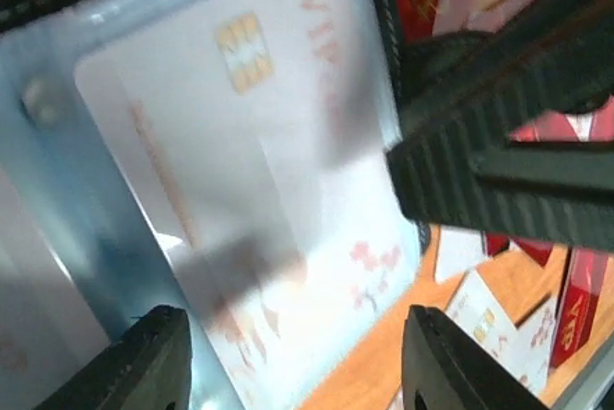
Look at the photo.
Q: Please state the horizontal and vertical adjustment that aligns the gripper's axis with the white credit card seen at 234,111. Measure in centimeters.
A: Left: 1.1 cm and up: 3.7 cm
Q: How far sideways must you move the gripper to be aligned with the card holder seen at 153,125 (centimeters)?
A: Left: 2.2 cm
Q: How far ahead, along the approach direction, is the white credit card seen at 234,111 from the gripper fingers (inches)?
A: 0.5 in
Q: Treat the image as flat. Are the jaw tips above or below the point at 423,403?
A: Above
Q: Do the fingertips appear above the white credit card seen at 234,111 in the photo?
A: No
